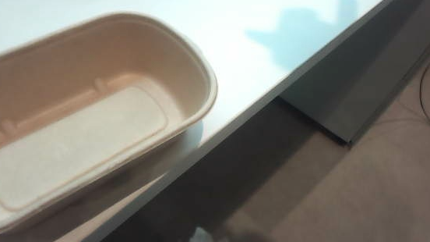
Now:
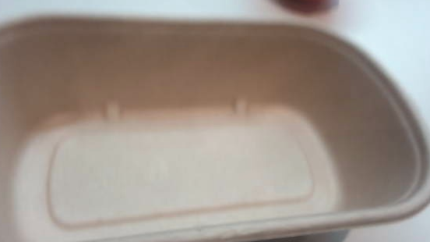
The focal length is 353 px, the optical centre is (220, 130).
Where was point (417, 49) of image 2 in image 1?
out of view
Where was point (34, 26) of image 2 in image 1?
out of view
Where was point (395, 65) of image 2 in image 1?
out of view
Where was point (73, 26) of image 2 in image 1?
out of view
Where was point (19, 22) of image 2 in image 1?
out of view
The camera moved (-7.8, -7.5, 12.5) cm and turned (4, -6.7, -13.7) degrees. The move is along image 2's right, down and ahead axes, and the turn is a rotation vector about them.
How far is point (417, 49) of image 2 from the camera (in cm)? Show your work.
Same point in image 1: out of view, so can't triangulate
Depth ≈ 26.6 cm
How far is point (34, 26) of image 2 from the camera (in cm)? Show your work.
Same point in image 1: out of view, so can't triangulate
Depth ≈ 15.0 cm
